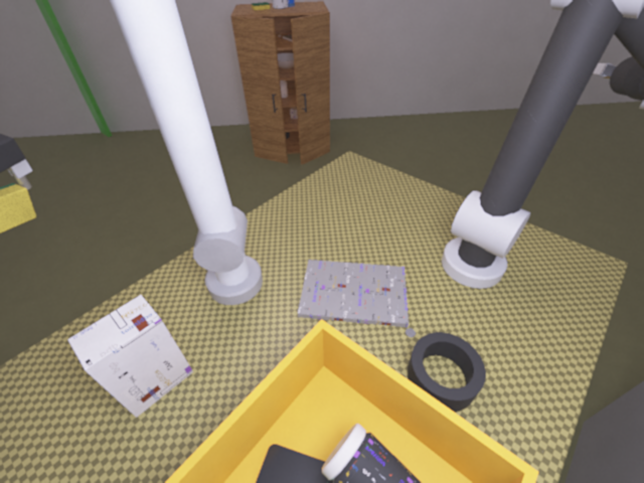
* **the box at pixel (132, 355) depth (from camera) (cm):** 45.4
* **greater camera distance (the spot at (468, 234), the jar at pixel (364, 461)):** spot at (468, 234)
* **the book at pixel (354, 293) depth value (cm):** 66.9
* **farther object (the spot at (311, 390) | the spot at (161, 54)):** spot at (311, 390)
* **the spot at (253, 452) vs the spot at (182, 195) farther:** spot at (182, 195)
